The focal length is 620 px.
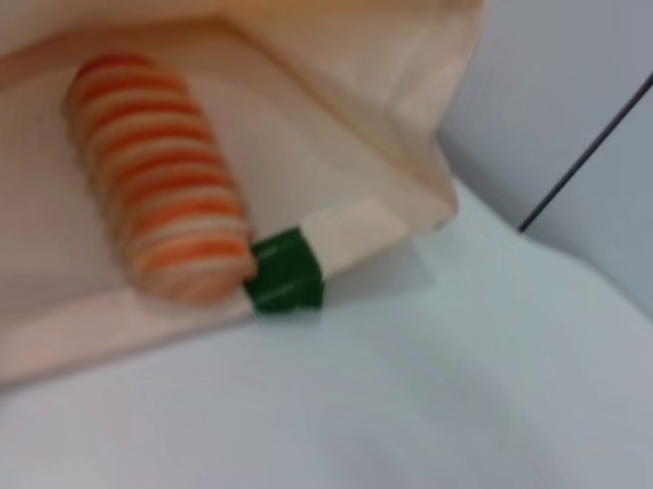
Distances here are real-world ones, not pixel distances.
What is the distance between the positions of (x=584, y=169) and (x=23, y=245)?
0.300 meters

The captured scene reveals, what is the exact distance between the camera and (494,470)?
0.282 metres

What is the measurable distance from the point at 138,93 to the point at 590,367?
277 millimetres

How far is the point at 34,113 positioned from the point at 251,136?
0.115 meters

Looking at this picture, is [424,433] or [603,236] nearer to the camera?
[424,433]

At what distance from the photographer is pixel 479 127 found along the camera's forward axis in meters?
0.407

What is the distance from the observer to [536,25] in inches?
13.67

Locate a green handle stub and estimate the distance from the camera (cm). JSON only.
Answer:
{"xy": [286, 271], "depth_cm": 29.8}

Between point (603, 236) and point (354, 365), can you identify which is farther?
point (603, 236)

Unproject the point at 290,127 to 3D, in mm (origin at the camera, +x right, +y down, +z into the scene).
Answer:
(-26, -72, 377)

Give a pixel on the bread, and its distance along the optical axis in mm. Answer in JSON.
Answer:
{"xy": [158, 178], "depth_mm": 290}

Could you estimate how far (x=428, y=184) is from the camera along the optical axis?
379 millimetres

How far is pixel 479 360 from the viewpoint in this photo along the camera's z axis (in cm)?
31.6

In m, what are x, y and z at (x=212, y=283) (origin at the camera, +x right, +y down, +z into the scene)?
(-0.054, 0.017, 0.275)

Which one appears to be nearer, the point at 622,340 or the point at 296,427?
the point at 296,427

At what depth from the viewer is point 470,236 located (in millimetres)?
368

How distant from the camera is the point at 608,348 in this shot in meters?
0.344

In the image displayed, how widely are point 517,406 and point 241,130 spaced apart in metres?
0.214

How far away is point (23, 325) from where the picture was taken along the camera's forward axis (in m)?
0.262
